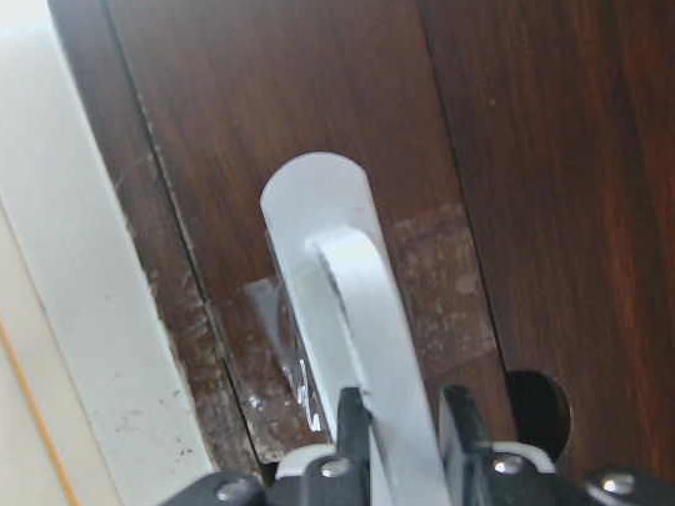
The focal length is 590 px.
Q: Pixel (x=240, y=60) — depth? [centimetres]
A: About 15.4 centimetres
Q: which of pixel (x=10, y=422) and pixel (x=391, y=472) does the camera see from farther away
A: Pixel (x=10, y=422)
Q: Based on this photo, what's the distance between pixel (x=363, y=23) and pixel (x=240, y=60)? [centimetres]
A: About 3.5 centimetres
